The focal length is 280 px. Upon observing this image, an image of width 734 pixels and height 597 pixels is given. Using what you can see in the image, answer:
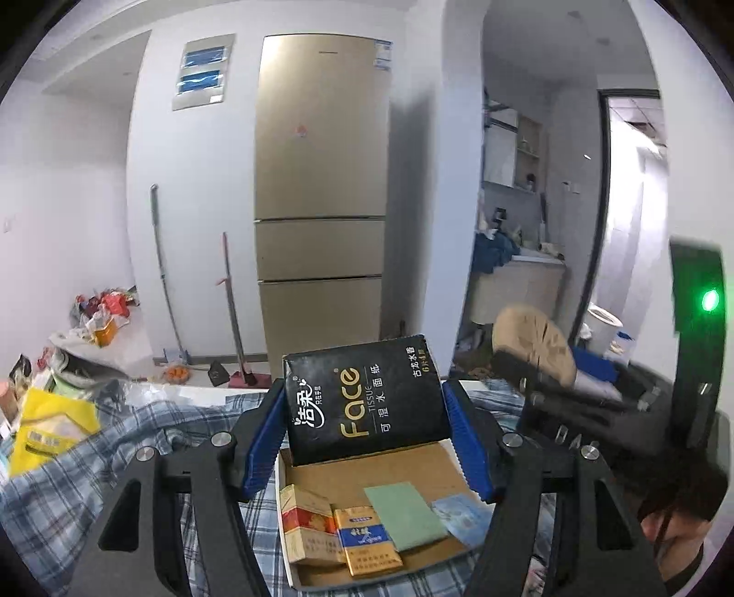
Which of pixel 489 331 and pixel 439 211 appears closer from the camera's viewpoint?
pixel 439 211

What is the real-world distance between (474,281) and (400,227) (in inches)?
20.72

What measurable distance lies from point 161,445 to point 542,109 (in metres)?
2.68

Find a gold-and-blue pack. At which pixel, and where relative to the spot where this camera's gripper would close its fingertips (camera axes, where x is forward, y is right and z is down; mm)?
(367, 537), offset (96, 1, 204)

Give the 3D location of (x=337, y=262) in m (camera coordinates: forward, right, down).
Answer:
(1.132, -0.118, -0.193)

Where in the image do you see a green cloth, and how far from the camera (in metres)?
(406, 511), 0.259 metres

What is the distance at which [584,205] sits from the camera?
1.43 m

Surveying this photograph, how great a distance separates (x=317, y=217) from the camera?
1042 mm

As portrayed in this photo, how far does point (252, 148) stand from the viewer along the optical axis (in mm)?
1259

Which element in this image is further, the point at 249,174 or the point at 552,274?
the point at 552,274

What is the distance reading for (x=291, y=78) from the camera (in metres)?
0.78

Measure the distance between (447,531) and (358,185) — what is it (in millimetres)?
1089

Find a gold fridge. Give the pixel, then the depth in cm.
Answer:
[322, 229], 106.4 cm

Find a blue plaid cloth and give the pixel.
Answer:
(91, 464)

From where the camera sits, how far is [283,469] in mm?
301

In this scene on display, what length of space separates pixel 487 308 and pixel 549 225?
101.1 centimetres

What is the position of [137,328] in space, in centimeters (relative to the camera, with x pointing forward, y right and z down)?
(199.9, -215.0, 16.9)

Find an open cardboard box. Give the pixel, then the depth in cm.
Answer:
(441, 464), 34.3 cm

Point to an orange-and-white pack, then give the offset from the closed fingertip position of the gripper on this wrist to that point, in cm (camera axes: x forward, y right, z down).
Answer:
(304, 523), offset (8.1, -6.0, 17.2)

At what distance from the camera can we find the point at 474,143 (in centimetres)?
111.1

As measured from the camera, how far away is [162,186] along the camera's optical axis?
1.19m

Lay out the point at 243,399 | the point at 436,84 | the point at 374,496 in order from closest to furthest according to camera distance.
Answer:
the point at 374,496 → the point at 243,399 → the point at 436,84

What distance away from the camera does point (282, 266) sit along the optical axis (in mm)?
1083
